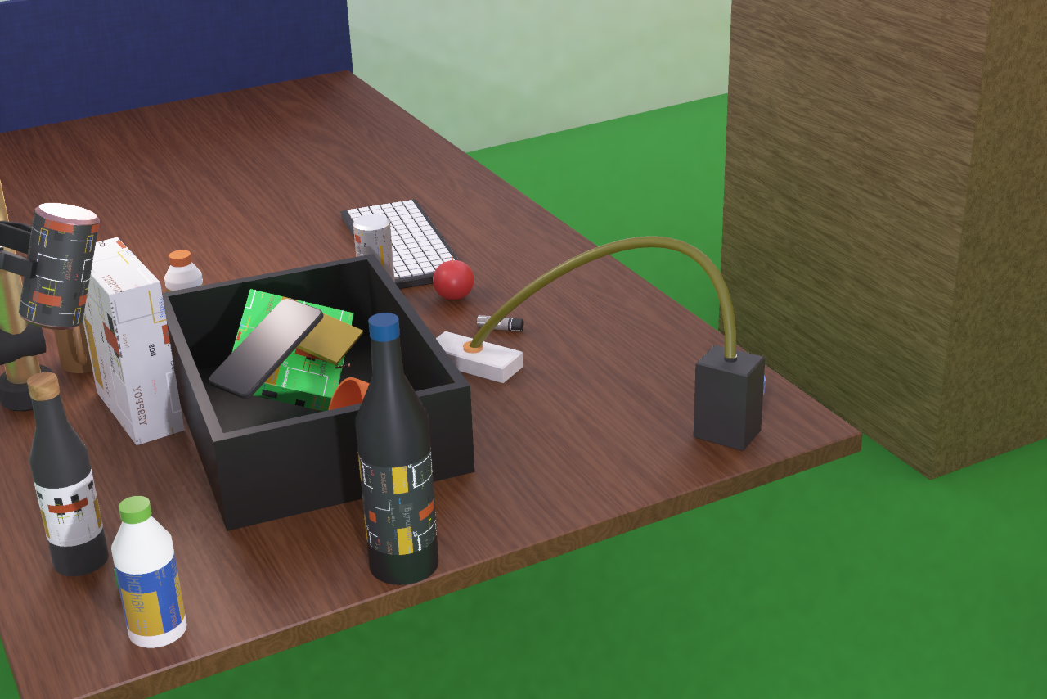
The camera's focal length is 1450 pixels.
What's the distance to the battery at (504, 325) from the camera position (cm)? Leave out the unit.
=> 205
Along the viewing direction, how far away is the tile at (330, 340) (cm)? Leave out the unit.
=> 185
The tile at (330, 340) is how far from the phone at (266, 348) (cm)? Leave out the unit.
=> 9
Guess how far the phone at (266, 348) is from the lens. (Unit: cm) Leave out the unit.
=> 179
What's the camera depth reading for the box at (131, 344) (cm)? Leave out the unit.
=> 176
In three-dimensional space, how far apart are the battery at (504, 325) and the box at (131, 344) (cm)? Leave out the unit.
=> 54
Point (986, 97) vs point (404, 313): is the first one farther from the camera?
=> Yes.
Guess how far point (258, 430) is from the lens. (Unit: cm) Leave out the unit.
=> 162
